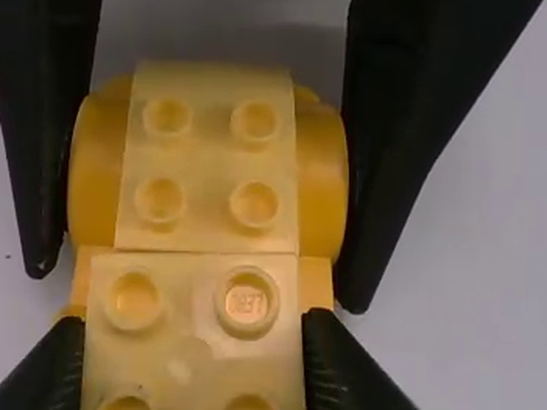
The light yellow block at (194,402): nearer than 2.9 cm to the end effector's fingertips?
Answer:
yes
